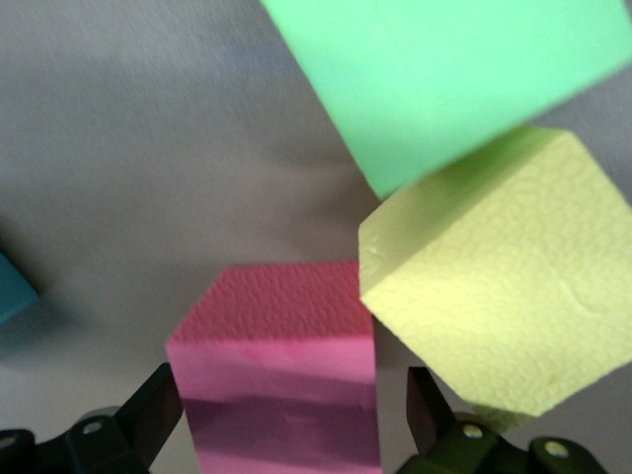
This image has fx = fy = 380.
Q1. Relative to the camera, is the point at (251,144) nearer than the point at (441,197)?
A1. No.

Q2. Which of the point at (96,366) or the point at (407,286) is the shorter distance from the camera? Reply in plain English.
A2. Looking at the point at (96,366) and the point at (407,286), the camera sits closer to the point at (407,286).

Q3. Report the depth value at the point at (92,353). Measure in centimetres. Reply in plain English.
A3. The distance from the camera to the point at (92,353) is 18.7 cm.

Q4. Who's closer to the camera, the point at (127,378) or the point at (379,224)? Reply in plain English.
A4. Between the point at (127,378) and the point at (379,224), the one more in the foreground is the point at (379,224).

